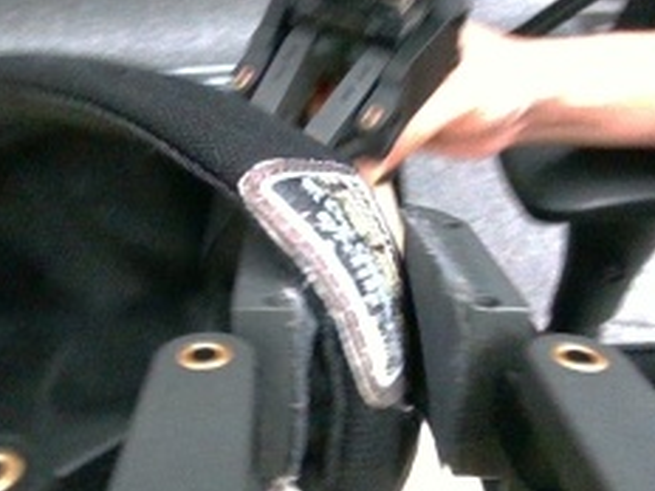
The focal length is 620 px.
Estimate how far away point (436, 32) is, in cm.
21.9
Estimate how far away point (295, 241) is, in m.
0.084
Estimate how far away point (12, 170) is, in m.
0.169
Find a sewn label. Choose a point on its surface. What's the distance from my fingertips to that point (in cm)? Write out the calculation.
Where the fingertips would meet: pixel (351, 261), depth ≈ 11.4 cm
Sewn label: pixel (309, 198), depth ≈ 8.8 cm
Ahead = object depth - fingertip depth = 8.8 - 11.4 = -2.6 cm
Right of the fingertips ≈ -0.8 cm
Down from the fingertips ≈ -1.1 cm
Distance = sqrt(ahead^2 + right^2 + down^2) = sqrt((-2.6)^2 + (-0.8)^2 + (-1.1)^2) = 2.9 cm
